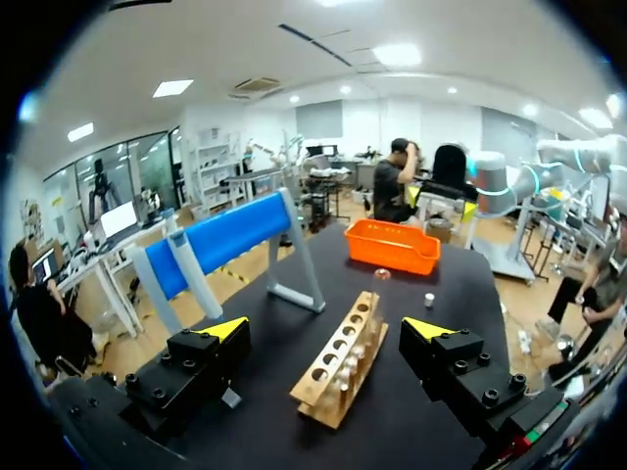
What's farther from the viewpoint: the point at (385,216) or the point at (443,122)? point at (443,122)
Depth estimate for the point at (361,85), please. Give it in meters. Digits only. 3.41
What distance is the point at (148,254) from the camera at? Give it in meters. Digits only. 0.18
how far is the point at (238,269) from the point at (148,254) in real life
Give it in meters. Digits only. 1.99
